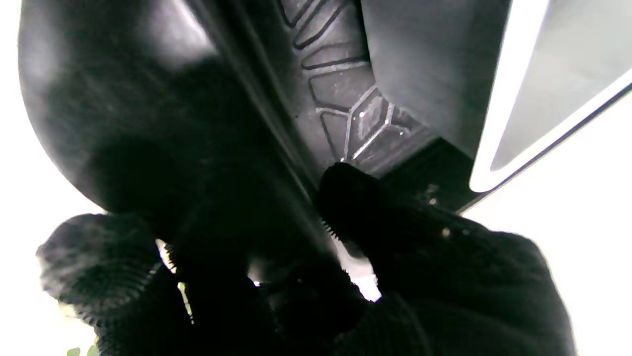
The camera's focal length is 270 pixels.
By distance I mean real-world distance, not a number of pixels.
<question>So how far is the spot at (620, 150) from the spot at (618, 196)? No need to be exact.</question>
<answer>85 mm</answer>
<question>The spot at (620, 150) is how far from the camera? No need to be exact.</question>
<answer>460 mm</answer>
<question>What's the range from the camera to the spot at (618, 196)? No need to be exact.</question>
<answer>440 mm</answer>
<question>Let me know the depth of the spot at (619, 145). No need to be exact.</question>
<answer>462 mm</answer>
